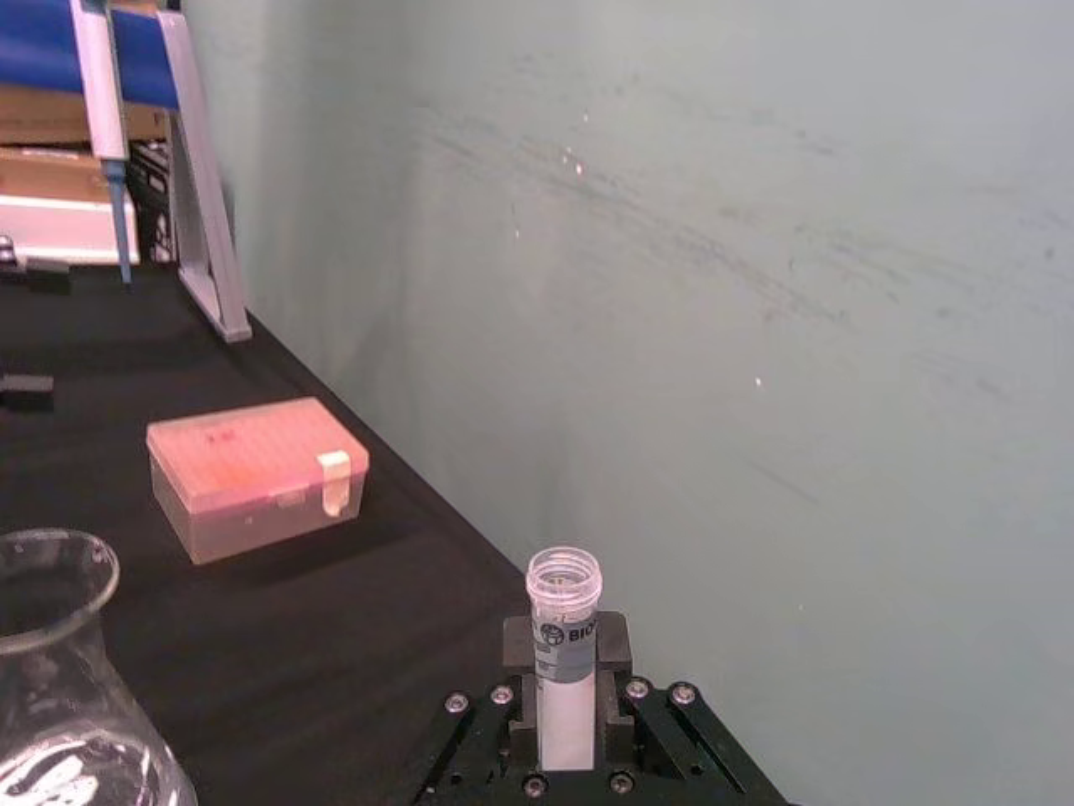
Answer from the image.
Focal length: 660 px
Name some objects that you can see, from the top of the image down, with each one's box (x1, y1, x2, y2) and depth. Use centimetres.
white pipette: [69, 0, 131, 285], 49.1 cm
gray pipette stand: [158, 12, 252, 343], 61.6 cm
cardboard box: [0, 84, 168, 144], 140.6 cm
cardboard box: [0, 148, 109, 202], 139.9 cm
white box: [0, 195, 139, 264], 141.9 cm
pink plastic box: [146, 398, 369, 564], 38.6 cm
glass flask: [0, 529, 196, 806], 20.1 cm

